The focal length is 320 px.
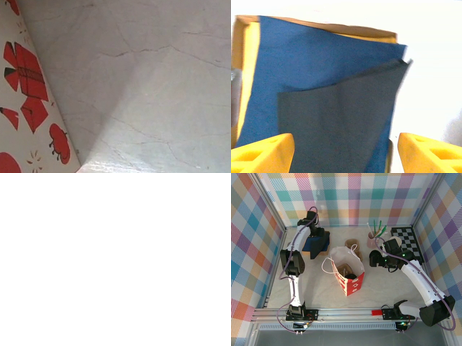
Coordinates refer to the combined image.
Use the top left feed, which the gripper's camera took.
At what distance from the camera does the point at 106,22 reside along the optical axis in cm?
29.4

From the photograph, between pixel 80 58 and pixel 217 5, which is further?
pixel 80 58

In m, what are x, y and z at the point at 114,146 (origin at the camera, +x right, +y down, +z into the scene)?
(-0.001, 0.056, 0.308)

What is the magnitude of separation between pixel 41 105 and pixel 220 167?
163 mm

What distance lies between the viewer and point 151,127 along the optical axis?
29.4cm

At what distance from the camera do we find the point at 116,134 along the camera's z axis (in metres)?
0.306

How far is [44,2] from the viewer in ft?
1.024

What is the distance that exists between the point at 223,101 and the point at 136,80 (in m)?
0.078

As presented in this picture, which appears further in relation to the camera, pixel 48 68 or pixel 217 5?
pixel 48 68

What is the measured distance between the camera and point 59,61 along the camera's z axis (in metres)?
0.315

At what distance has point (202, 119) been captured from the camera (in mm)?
277

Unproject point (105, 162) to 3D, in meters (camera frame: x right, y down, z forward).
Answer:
(-0.009, 0.071, 0.314)

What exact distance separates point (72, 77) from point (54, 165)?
8.2 cm

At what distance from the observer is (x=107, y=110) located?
0.306 metres

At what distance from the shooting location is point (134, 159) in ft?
0.995

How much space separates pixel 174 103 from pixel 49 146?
4.45 inches
